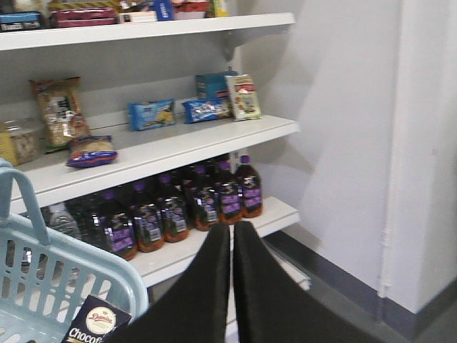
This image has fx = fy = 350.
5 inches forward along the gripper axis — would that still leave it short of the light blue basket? yes
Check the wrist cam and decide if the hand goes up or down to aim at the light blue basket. down
